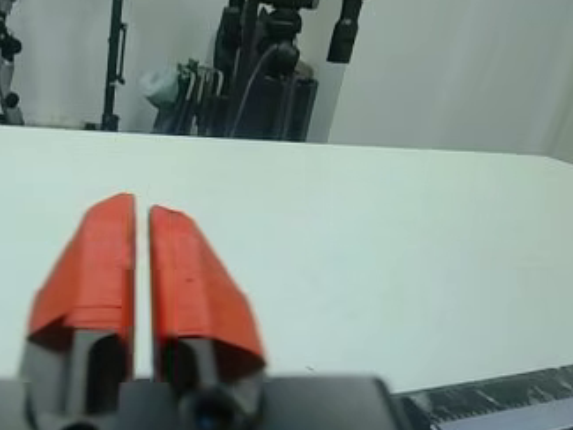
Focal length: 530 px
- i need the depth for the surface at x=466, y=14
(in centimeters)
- Around 272.2 cm.
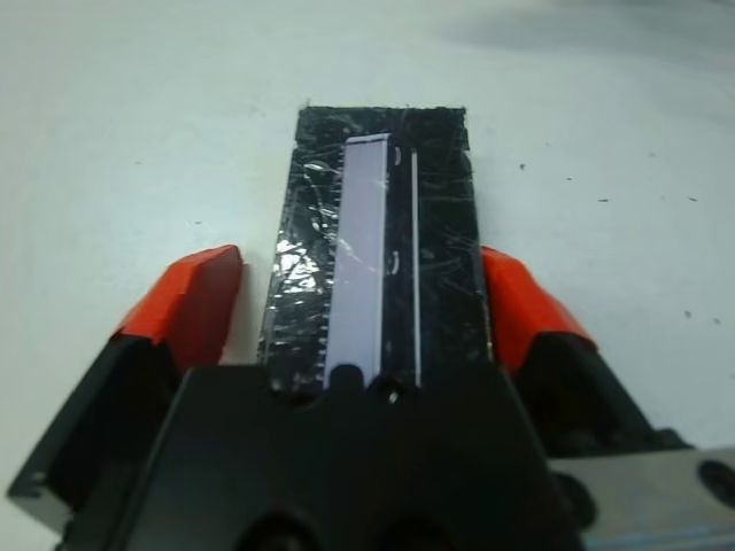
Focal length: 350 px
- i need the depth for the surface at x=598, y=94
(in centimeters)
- Around 15.1 cm.
